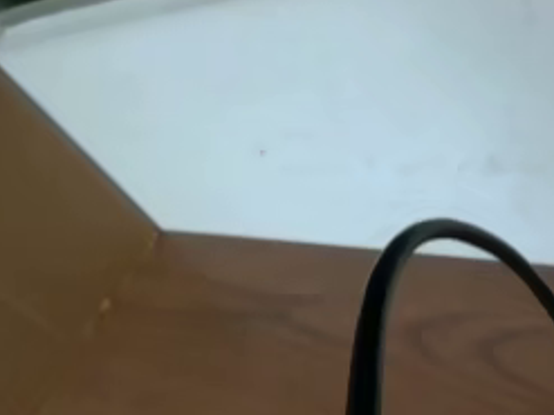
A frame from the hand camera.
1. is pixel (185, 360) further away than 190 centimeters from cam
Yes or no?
no
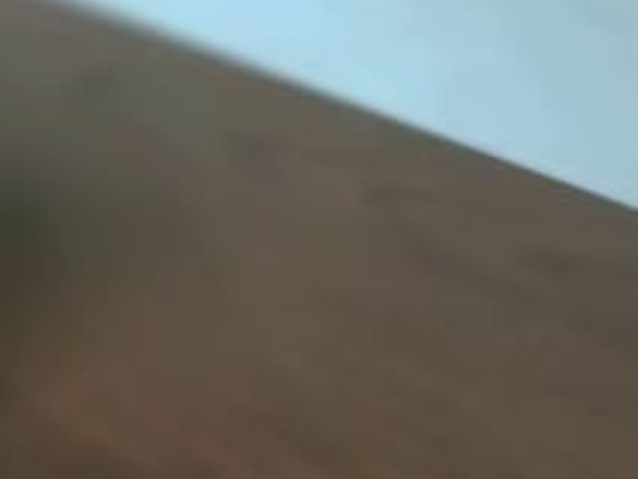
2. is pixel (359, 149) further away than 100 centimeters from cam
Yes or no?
no
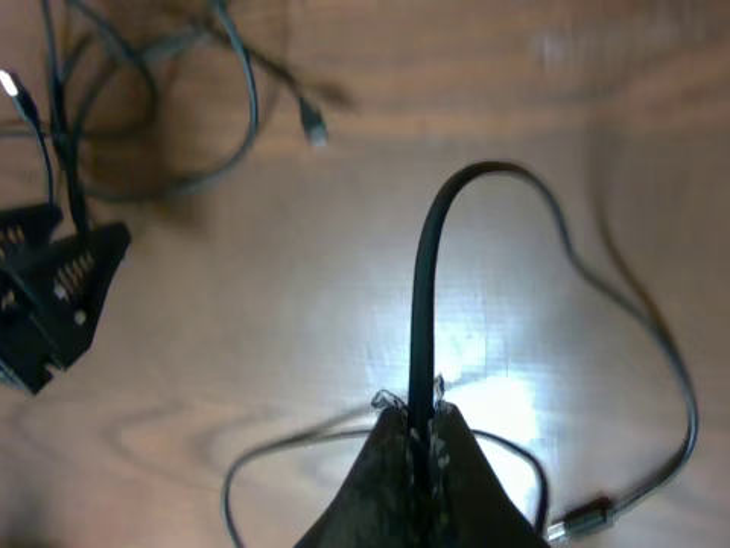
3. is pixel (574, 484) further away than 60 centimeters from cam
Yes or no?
no
